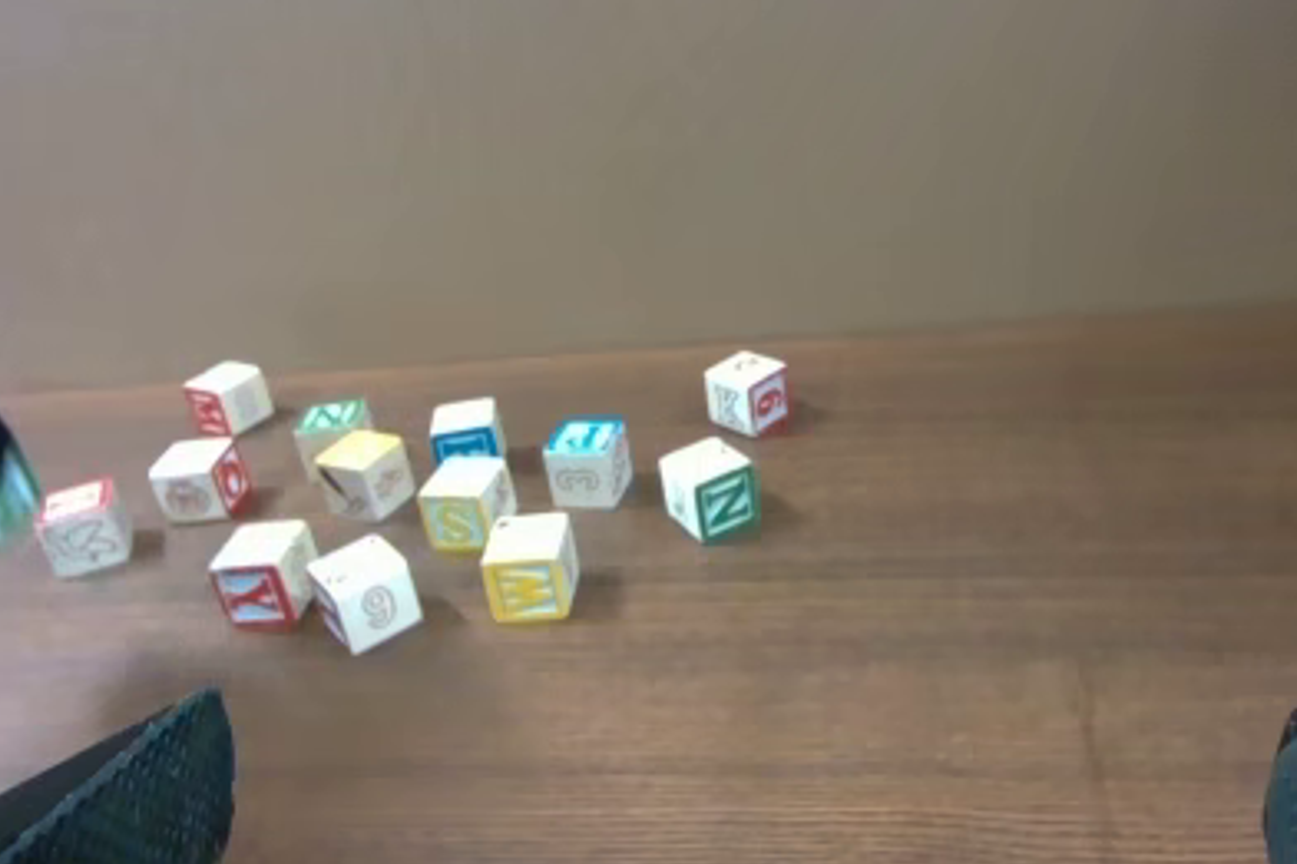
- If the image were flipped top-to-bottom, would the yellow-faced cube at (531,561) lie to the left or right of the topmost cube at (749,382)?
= left
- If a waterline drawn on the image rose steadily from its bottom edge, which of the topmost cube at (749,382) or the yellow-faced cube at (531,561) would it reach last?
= the topmost cube
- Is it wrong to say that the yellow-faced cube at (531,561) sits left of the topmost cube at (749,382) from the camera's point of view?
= no
